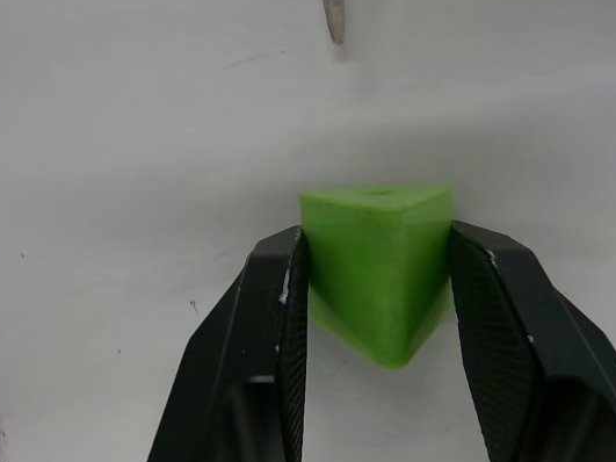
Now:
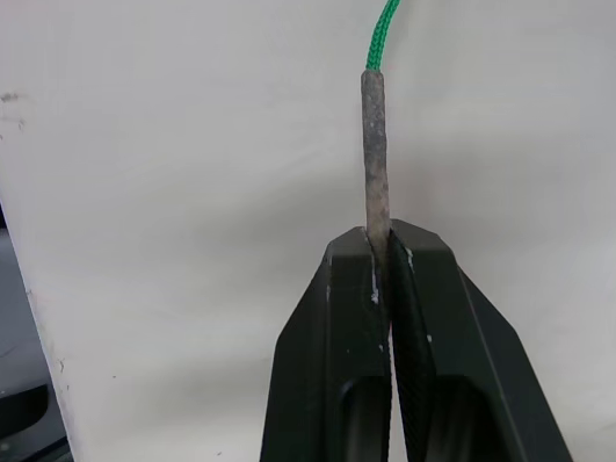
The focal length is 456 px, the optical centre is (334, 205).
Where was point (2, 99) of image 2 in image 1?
out of view
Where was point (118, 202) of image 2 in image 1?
[46, 81]
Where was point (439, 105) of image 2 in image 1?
[406, 24]
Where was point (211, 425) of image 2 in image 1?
[110, 329]
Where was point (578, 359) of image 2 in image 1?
hidden
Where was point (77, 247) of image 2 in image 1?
out of view
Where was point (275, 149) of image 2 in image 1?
[219, 47]
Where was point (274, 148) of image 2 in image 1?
[218, 45]
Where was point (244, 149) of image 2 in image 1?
[186, 42]
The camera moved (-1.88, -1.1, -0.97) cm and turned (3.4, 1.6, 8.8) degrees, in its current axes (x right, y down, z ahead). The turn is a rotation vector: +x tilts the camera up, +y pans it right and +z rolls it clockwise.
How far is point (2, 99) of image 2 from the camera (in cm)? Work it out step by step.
Same point in image 1: out of view, so can't triangulate
Estimated depth ≈ 11.2 cm
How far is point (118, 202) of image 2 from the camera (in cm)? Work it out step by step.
Same point in image 1: (46, 81)
Lens distortion: small
Without the rotation = (46, 81) rotated by (-3.4, -1.6, -8.8) degrees = (18, 154)
Parallax in x = 18 - 118 = -100 px
Pixels from centre = 18 - 334 = -316 px
Depth = (focal length · move right - pixels from centre · move ahead) / parallax = (456 · (-1.88) - (-316) · (-0.97)) / (-100) = (-857.28 - 306.52) / (-100) = -1163.8 / (-100) = 11.6 cm
